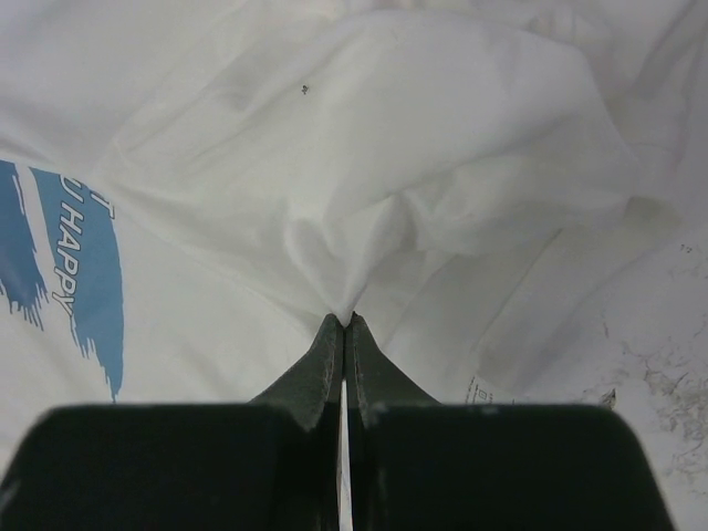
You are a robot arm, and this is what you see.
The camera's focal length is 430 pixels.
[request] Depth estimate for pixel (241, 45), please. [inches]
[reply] 6.1 inches
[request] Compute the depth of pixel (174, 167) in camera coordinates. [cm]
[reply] 17.6 centimetres
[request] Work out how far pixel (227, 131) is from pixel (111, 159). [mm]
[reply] 56 millimetres
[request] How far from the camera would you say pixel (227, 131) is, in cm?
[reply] 16.8 centimetres
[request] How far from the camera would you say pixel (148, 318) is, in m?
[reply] 0.202 metres
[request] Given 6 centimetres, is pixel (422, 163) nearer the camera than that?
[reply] nope
